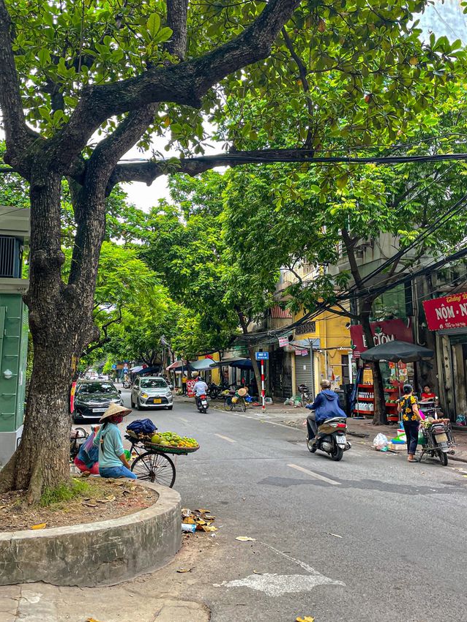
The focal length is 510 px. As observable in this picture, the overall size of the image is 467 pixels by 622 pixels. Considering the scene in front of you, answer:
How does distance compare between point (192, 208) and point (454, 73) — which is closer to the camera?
point (454, 73)

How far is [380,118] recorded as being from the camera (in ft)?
24.7

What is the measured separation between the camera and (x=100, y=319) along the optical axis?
20703 mm

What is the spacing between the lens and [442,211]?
14674 millimetres

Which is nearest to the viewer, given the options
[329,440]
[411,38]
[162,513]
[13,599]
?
[13,599]

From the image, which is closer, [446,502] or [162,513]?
[162,513]

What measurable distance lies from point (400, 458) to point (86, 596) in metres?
8.82

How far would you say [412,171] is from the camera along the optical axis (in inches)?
545

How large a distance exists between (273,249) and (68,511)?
11.5 m

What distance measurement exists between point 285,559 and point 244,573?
50 centimetres

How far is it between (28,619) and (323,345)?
21783mm

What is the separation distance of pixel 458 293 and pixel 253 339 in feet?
53.4

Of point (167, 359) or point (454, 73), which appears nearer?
point (454, 73)

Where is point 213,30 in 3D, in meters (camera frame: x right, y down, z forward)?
(-0.29, -4.06, 7.31)

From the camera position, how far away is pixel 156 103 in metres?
6.15

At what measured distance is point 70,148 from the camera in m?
5.38

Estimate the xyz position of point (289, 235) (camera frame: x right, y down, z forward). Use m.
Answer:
(1.64, -2.19, 14.78)

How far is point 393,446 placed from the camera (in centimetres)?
1227

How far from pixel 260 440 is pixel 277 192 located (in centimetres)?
797

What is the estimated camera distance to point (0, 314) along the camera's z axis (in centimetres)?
909

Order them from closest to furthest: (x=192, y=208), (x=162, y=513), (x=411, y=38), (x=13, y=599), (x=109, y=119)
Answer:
(x=13, y=599) < (x=162, y=513) < (x=411, y=38) < (x=109, y=119) < (x=192, y=208)

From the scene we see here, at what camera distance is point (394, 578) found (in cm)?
439

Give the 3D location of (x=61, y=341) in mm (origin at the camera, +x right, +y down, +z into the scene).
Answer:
(-1780, 315, 5238)
